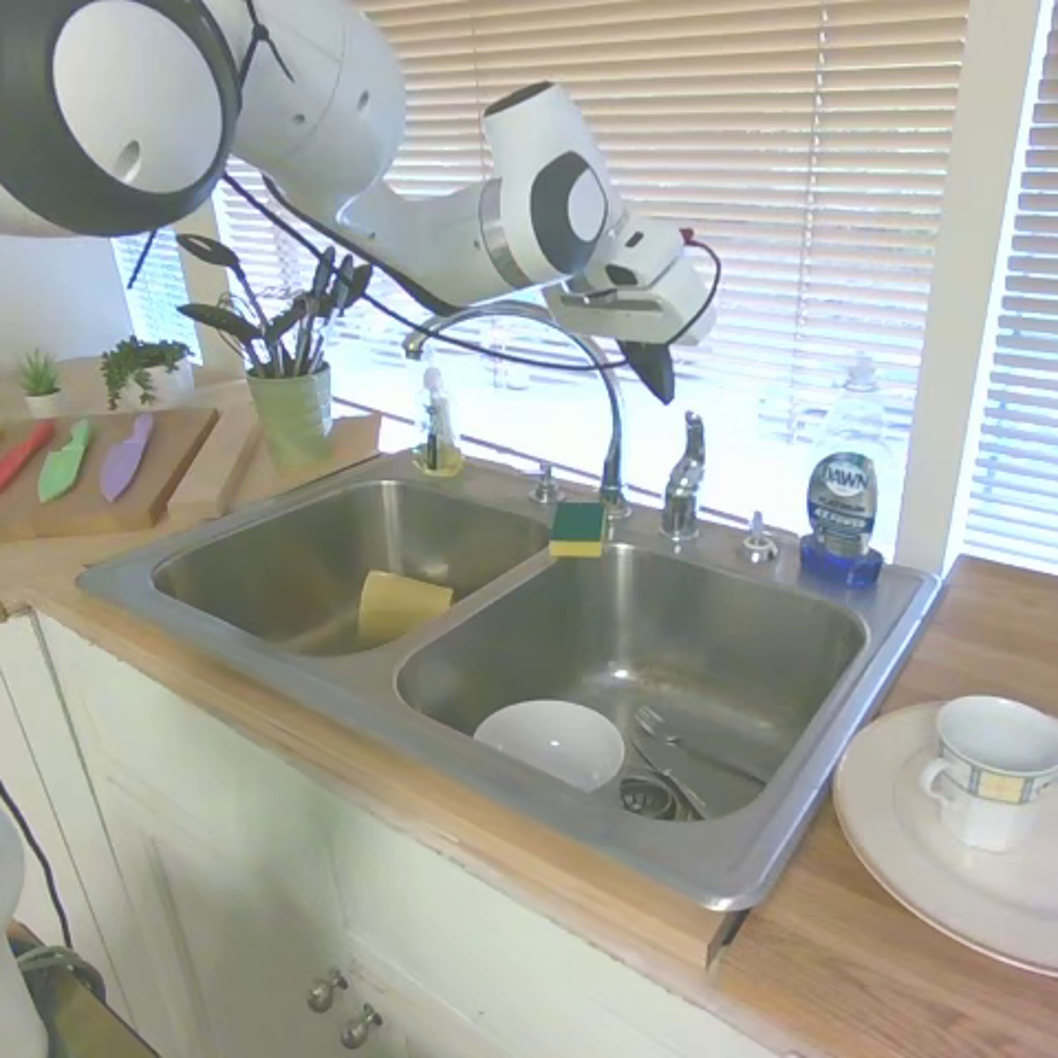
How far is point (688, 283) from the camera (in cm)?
77.9
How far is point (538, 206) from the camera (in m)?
0.663
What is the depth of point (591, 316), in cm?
87.9
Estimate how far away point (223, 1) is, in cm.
41.5
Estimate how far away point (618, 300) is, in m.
0.833
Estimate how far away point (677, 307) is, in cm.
77.5
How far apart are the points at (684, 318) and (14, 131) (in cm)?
55.4
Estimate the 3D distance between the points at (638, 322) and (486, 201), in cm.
20.9
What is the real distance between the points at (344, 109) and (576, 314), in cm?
43.3
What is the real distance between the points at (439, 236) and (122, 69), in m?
0.389
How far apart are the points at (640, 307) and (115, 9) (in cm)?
54.3
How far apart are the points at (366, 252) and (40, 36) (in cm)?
36.6
